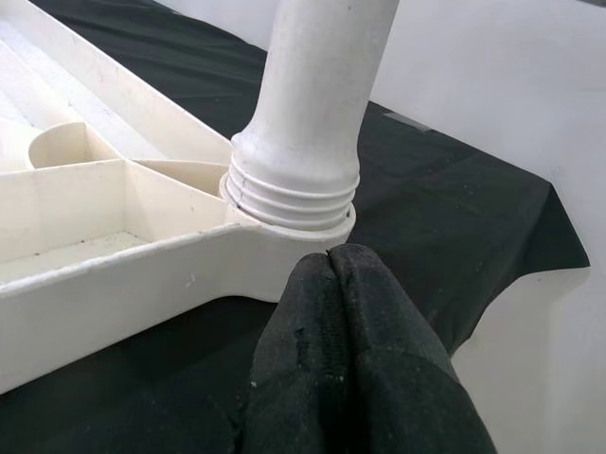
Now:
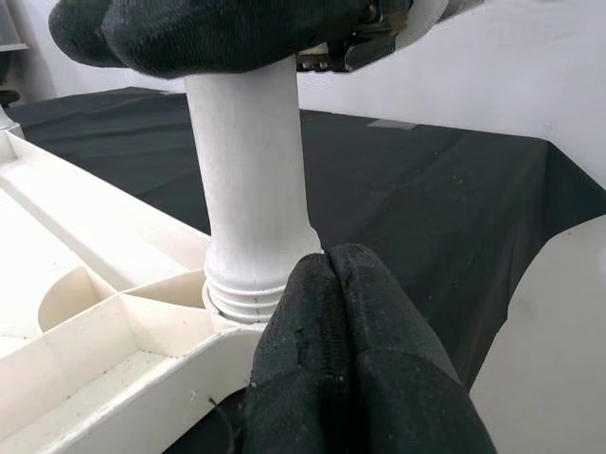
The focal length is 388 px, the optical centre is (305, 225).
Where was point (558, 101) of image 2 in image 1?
[573, 149]
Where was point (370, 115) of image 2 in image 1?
[385, 106]
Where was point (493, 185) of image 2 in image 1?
[500, 207]
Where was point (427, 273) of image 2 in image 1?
[436, 269]
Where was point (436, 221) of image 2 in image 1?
[446, 223]
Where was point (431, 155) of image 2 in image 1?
[443, 161]
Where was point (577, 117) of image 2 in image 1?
[584, 170]
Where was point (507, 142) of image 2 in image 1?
[514, 173]
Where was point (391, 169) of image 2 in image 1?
[404, 161]
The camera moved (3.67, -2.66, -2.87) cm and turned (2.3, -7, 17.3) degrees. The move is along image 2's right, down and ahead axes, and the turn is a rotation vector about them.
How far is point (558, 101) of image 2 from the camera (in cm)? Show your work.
In image 1: (573, 149)
Lens distortion: small
Without the rotation = (573, 149) rotated by (-2.3, 7, -17.3) degrees = (608, 69)
Shift in x = 608 − 558 = 50 px
Pixels from centre = 608 − 305 = 303 px
Depth = (focal length × move right − pixels from centre × move ahead) ÷ shift = (388 × 3.67 − 303 × (-2.87)) ÷ 50 = (1423.96 − (-869.61)) ÷ 50 = 2293.57 ÷ 50 = 45.9 cm
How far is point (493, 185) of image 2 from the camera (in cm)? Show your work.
In image 1: (500, 207)
Lens distortion: small
Without the rotation = (500, 207) rotated by (-2.3, 7, -17.3) degrees = (549, 153)
Shift in x = 549 − 493 = 56 px
Pixels from centre = 549 − 305 = 244 px
Depth = (focal length × move right − pixels from centre × move ahead) ÷ shift = (388 × 3.67 − 244 × (-2.87)) ÷ 56 = (1423.96 − (-700.28)) ÷ 56 = 2124.24 ÷ 56 = 37.9 cm
